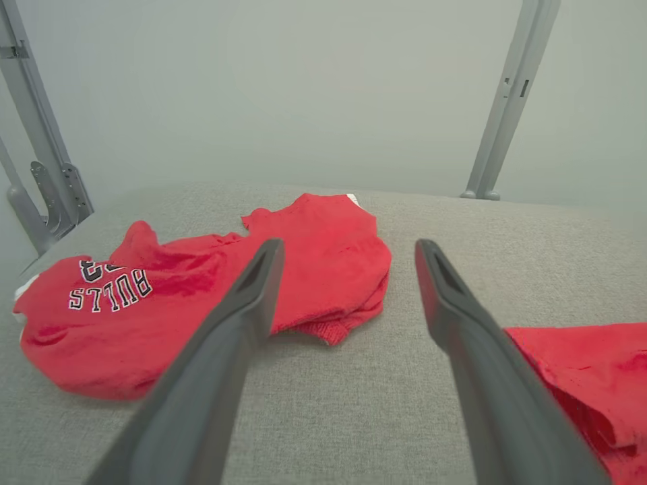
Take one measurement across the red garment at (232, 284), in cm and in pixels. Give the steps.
Physical size ~ 28.5 cm
Edges: (21, 341), (384, 243)
Size in pixels = sqrt((384 - 21)**2 + (341 - 243)**2) = 376 px
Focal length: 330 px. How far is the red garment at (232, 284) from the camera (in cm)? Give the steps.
Distance = focal length * physical size / size in pixels = 330 * 28.5 / 376 = 25.0 cm
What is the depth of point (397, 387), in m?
0.237
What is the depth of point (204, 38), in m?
0.643
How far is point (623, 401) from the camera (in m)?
0.204
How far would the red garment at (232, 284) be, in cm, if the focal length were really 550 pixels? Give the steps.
Distance = focal length * physical size / size in pixels = 550 * 28.5 / 376 = 41.7 cm
